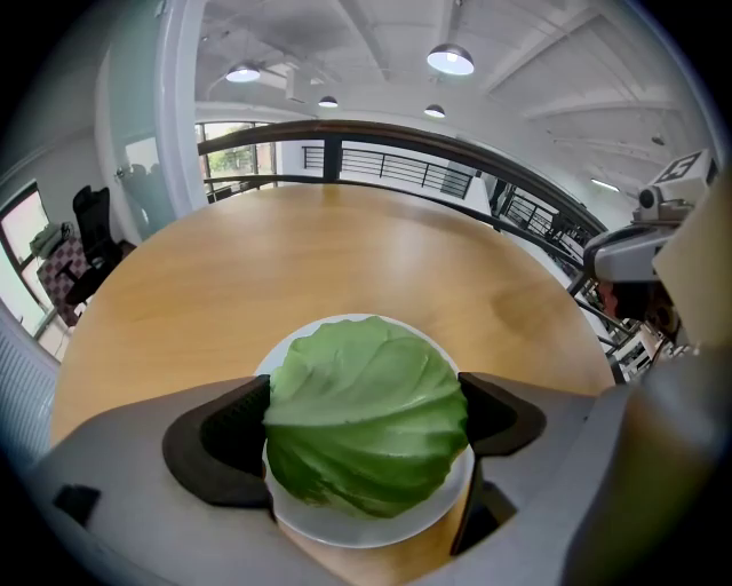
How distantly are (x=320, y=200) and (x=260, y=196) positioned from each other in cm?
18.9

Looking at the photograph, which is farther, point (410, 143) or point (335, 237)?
point (410, 143)

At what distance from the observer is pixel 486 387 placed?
0.242ft

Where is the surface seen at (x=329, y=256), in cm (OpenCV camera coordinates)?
(-4.6, -4.5, 21.9)

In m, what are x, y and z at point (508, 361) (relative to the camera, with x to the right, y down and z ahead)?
(0.142, 0.070, 0.136)

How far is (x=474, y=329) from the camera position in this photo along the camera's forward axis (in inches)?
6.35

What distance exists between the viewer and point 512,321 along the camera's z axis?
0.176m

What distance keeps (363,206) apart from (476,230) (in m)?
0.306

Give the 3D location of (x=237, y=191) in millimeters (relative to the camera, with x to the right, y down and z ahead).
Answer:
(-3522, -2745, 3696)

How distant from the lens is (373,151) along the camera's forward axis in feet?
15.008

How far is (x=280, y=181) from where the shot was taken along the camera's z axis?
0.670 meters

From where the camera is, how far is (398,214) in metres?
0.381

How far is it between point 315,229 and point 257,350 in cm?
21.6

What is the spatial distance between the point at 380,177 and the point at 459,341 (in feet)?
20.726

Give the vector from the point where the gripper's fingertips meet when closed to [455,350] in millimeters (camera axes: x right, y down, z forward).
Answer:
(74, 0, 31)

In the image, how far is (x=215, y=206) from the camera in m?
0.342

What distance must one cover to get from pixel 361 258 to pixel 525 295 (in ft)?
0.885

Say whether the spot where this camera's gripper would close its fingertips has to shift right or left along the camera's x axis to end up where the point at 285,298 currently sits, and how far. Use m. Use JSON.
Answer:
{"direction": "left", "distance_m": 0.087}

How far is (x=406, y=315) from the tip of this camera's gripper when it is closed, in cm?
7.0

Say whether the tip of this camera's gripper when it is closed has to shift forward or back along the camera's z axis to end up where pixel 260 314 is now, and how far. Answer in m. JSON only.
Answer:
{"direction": "forward", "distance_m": 0.032}

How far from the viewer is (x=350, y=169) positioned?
5.086m

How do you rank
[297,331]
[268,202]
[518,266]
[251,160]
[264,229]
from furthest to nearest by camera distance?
1. [251,160]
2. [268,202]
3. [518,266]
4. [264,229]
5. [297,331]

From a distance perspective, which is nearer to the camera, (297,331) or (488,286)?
(297,331)

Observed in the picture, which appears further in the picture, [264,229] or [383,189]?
[383,189]

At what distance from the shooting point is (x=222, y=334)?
0.121 meters

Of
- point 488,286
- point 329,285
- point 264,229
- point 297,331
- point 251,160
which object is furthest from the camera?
point 251,160

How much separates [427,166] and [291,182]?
18.734ft
